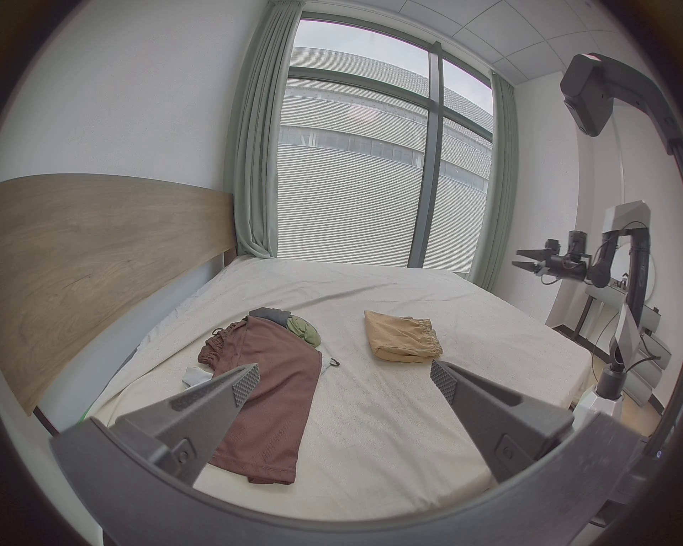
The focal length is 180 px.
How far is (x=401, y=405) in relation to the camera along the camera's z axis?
36.4 centimetres

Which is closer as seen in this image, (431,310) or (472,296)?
(431,310)

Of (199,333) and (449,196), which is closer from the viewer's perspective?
(199,333)

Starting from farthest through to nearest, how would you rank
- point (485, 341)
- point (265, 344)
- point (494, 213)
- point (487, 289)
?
point (487, 289), point (494, 213), point (485, 341), point (265, 344)

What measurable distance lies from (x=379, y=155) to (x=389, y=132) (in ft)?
0.849

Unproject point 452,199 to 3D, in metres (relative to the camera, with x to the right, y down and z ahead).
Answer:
(1.117, -0.744, 1.610)

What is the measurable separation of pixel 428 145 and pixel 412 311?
1.603m

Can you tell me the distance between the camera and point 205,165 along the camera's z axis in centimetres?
79.4

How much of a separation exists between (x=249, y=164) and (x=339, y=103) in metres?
0.925

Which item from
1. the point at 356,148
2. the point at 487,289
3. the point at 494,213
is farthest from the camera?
the point at 487,289

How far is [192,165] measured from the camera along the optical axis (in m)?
0.673

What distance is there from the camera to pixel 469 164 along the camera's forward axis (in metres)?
1.520

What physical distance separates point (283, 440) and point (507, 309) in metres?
1.355

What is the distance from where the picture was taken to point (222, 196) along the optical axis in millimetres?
992

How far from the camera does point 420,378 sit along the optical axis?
0.449 meters

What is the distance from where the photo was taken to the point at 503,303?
40.08 inches

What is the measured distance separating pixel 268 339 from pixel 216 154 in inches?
46.40

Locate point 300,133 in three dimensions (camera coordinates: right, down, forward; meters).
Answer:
(-0.328, -1.118, 1.240)

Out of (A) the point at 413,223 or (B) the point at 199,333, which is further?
(A) the point at 413,223

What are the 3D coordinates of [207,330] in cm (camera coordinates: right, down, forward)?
(-42.0, 17.9, 49.2)

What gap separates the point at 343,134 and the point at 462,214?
4.621ft

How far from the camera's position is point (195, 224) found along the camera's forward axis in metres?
0.737

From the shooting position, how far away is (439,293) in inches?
42.86
